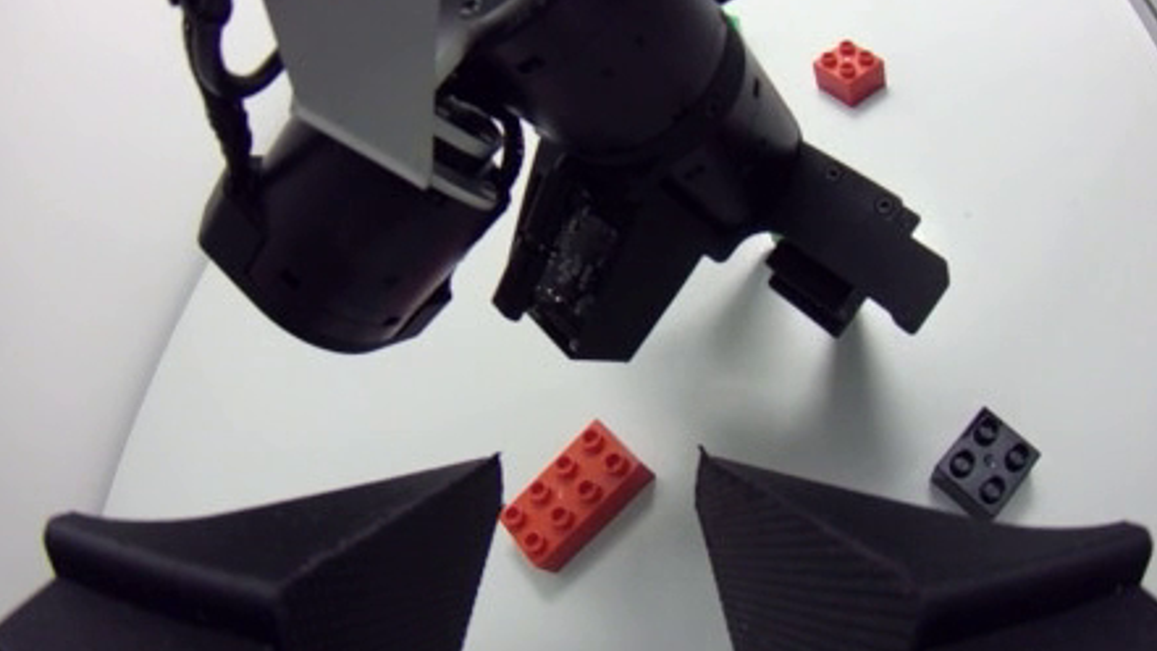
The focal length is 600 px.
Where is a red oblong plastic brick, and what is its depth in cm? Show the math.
Position in the image: (575, 497)
Endpoints: (544, 470), (603, 530)
Size in pixels = √((603 - 544)² + (530 - 470)²) = 84 px
True size ≈ 3.6 cm
Depth = focal length × true size / size in pixels = 600 × 3.6 / 84 = 25.7 cm
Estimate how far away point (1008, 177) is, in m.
0.246
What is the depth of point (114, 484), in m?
0.457
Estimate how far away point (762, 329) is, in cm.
26.6
